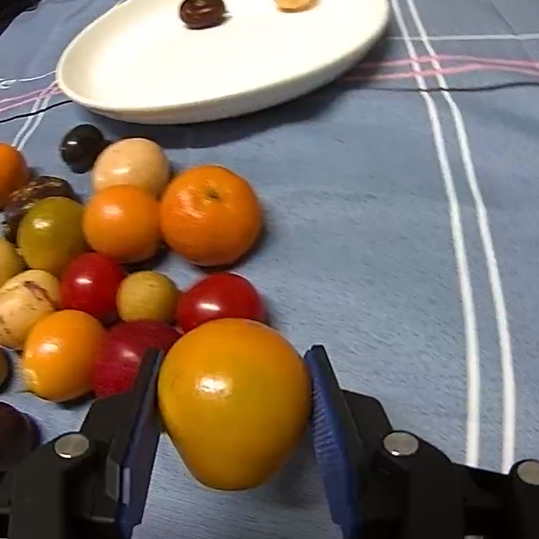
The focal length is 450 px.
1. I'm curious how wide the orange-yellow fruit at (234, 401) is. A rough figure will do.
0.04 metres.
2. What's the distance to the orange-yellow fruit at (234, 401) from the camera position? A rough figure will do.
0.10 metres.
